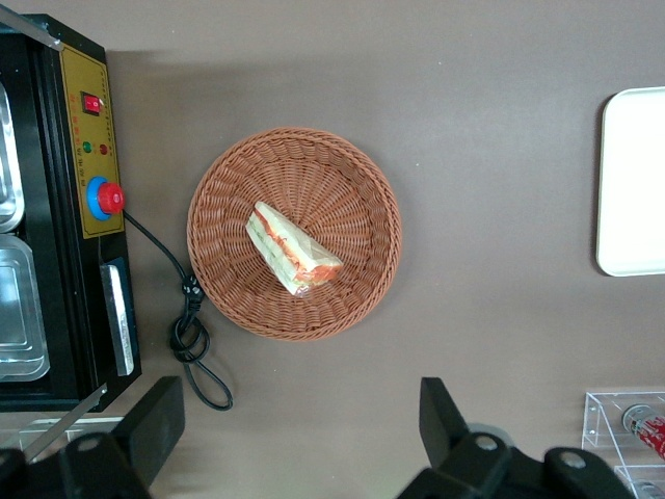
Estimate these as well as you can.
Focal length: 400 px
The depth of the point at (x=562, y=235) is 23.5 inches.
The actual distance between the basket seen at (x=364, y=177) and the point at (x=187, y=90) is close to 11.1 inches.
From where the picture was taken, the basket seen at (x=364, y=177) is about 21.3 inches away.
